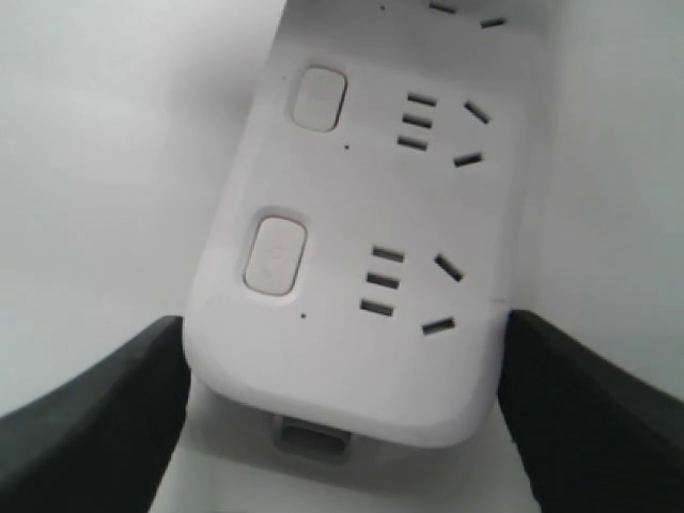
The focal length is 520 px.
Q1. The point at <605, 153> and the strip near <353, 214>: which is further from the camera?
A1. the point at <605, 153>

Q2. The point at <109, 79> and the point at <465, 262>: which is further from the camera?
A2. the point at <109, 79>

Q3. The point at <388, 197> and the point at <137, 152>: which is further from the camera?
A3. the point at <137, 152>

